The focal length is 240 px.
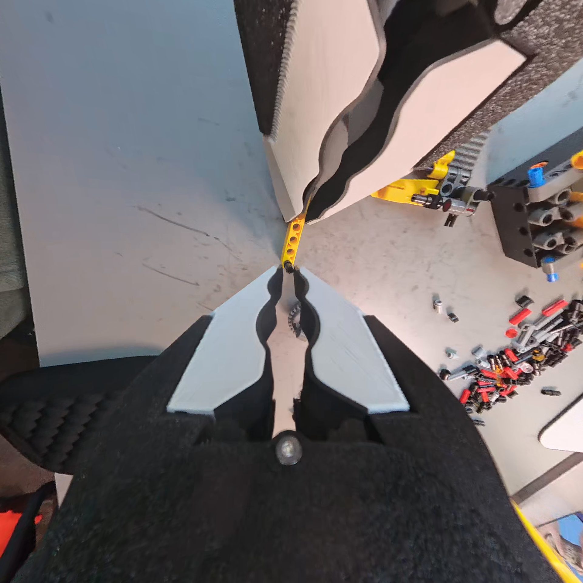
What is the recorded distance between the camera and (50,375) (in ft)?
0.620

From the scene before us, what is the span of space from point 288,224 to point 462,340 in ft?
0.588

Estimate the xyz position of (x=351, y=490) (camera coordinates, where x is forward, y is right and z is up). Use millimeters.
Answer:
(46, 11, -37)

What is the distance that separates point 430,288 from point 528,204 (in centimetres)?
7.2

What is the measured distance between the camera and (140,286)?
170mm

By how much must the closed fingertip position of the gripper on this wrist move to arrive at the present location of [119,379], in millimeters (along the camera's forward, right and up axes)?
(33, -131, -81)

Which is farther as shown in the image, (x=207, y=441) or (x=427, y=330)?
(x=427, y=330)

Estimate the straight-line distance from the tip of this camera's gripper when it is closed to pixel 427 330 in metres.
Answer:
0.131

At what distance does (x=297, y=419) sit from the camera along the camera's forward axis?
0.242 meters

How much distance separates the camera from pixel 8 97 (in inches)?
4.69

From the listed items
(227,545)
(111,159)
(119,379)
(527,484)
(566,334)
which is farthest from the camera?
(527,484)

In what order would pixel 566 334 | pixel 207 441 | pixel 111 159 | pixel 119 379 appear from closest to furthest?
pixel 207 441 → pixel 111 159 → pixel 119 379 → pixel 566 334

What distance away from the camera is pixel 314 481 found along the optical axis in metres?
0.047

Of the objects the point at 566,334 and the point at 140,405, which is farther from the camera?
the point at 566,334

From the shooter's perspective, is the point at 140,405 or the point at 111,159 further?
the point at 111,159

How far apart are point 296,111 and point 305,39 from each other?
18mm

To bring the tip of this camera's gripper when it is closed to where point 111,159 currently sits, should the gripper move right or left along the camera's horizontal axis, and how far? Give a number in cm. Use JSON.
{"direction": "left", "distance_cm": 9.9}

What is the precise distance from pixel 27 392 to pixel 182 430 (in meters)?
0.221

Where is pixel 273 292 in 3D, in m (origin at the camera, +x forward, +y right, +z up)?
(0.116, -0.008, -0.001)

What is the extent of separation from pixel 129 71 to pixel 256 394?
0.158m

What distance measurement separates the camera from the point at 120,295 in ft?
0.564

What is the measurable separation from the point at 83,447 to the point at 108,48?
287mm

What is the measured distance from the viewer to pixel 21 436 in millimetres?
203

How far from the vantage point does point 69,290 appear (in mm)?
168

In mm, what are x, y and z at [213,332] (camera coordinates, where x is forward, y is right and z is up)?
(87, -28, -15)

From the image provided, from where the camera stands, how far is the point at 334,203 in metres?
0.118

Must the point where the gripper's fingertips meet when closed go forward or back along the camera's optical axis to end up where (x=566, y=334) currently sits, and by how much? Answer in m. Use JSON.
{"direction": "forward", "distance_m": 0.054}
